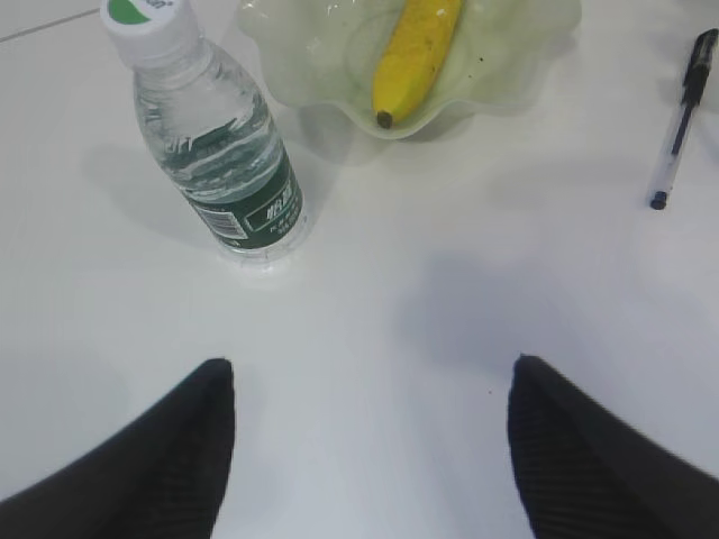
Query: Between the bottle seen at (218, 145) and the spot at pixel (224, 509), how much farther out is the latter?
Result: The spot at pixel (224, 509) sits 0.044 m further back.
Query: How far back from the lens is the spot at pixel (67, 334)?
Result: I'd say 0.339 m.
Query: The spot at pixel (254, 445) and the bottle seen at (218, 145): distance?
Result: About 0.162 m, straight-line.
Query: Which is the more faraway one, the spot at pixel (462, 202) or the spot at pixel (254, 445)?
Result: Farther: the spot at pixel (462, 202)
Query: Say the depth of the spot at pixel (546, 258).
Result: Roughly 0.331 m from the viewpoint.
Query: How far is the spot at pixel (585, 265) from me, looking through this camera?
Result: 0.327 m from the camera.
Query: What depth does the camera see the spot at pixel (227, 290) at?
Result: Its depth is about 0.342 m.
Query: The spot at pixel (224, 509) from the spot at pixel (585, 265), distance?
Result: approx 0.242 m
